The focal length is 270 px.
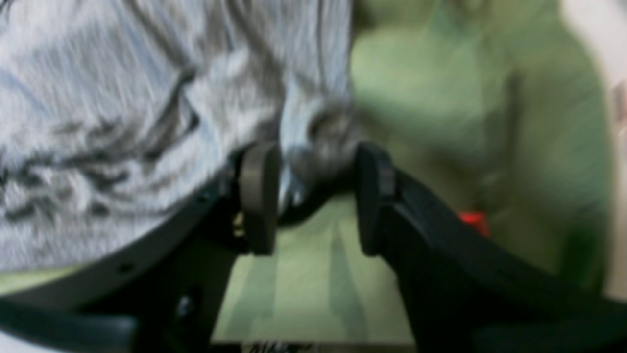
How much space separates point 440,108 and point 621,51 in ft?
0.395

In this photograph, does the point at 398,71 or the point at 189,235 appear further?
the point at 398,71

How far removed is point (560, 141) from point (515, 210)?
0.140ft

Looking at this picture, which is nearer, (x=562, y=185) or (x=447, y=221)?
(x=447, y=221)

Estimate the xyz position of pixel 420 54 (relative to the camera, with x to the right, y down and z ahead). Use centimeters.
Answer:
(5.9, -6.9, 15.1)

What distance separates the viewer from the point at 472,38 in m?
0.149

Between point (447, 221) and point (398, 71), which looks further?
point (398, 71)

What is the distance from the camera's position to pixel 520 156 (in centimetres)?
14.4

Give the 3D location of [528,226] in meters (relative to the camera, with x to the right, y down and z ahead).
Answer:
(0.115, 0.027, 0.143)

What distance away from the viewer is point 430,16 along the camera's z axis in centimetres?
15.6

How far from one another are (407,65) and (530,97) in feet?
0.228

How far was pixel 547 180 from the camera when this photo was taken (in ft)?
0.461

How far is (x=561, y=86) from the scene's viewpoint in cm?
14.3

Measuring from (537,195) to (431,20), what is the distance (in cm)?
11.4

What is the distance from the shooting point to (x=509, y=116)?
143 mm

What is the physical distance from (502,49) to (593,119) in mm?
59

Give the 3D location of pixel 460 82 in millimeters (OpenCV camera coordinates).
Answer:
(78, -51, 143)

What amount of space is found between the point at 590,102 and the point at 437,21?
0.091m

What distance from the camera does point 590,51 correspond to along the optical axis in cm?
14.4

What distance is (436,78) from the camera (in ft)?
0.477

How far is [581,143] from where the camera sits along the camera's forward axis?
0.137 metres
